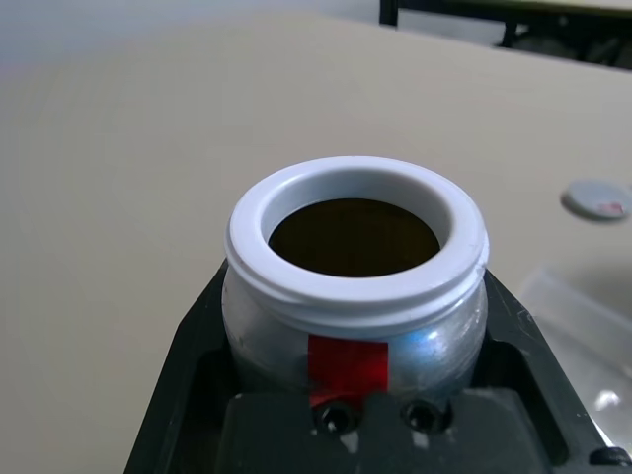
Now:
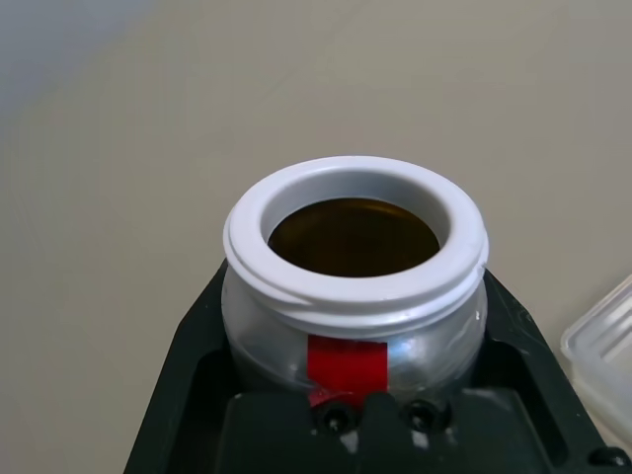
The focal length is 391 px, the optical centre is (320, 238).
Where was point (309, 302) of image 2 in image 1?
moved
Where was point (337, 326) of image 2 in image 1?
moved
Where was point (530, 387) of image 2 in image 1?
on the gripper
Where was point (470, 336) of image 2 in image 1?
on the gripper
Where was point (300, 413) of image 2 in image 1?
on the gripper
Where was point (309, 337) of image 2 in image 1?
on the gripper
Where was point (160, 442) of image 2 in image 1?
on the gripper
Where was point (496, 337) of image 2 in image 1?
on the gripper
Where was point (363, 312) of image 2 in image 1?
moved
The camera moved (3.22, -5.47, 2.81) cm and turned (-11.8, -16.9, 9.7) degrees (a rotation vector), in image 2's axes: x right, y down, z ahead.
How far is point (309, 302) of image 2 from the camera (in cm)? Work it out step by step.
In image 1: it moved, so can't triangulate
Depth ≈ 6.6 cm
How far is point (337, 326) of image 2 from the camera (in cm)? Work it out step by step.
In image 1: it moved, so can't triangulate
Depth ≈ 6.5 cm
